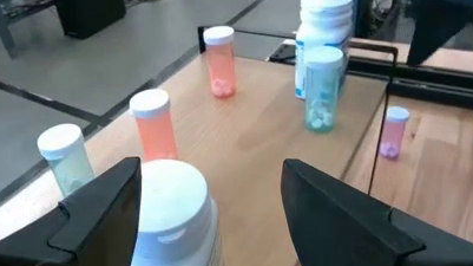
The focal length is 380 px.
The fingertips lie closer to one of the pink bottle at (151, 101) and the white bottle at (327, 26): the pink bottle.
